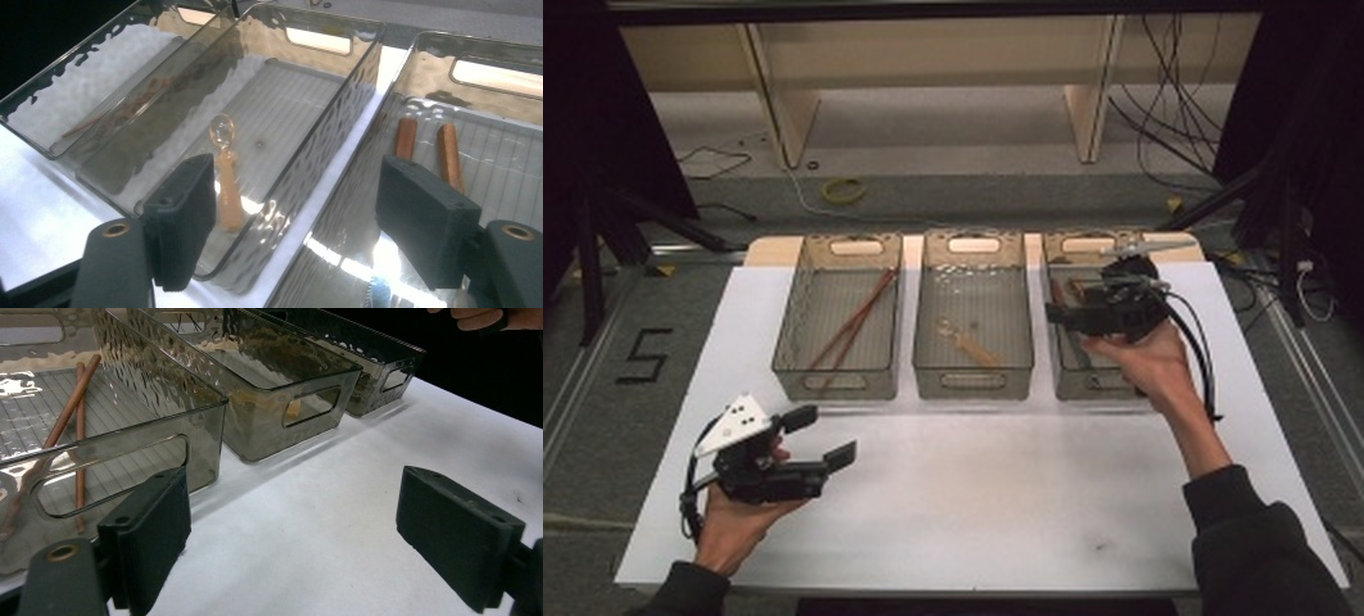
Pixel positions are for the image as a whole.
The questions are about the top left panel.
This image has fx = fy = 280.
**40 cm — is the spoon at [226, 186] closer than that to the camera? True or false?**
true

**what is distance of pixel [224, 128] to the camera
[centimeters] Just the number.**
31.2

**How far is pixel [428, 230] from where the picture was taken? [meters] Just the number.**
0.074

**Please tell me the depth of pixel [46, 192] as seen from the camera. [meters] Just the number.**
0.320

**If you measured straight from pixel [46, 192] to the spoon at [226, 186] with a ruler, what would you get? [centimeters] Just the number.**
22.5

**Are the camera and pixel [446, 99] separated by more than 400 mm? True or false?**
false

